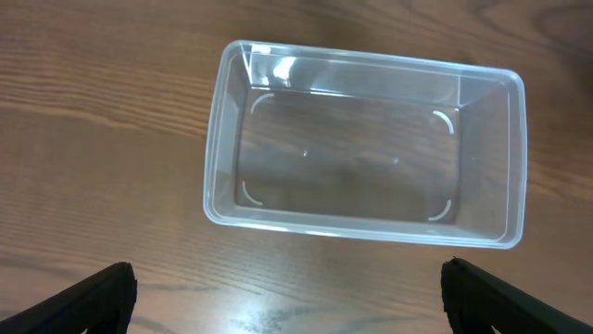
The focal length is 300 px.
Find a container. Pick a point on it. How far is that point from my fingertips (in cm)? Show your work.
Where the fingertips would meet: pixel (295, 274), depth ≈ 9.5 cm
Container: pixel (367, 144), depth ≈ 40.1 cm
Ahead = object depth - fingertip depth = 40.1 - 9.5 = 30.6 cm
Right of the fingertips ≈ 9.2 cm
Down from the fingertips ≈ -6.5 cm
Distance = √(ahead² + right² + down²) = √(30.6² + 9.2² + (-6.5)²) = 32.6 cm
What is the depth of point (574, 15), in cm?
43.0
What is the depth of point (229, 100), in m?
0.324
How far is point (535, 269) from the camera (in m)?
0.391
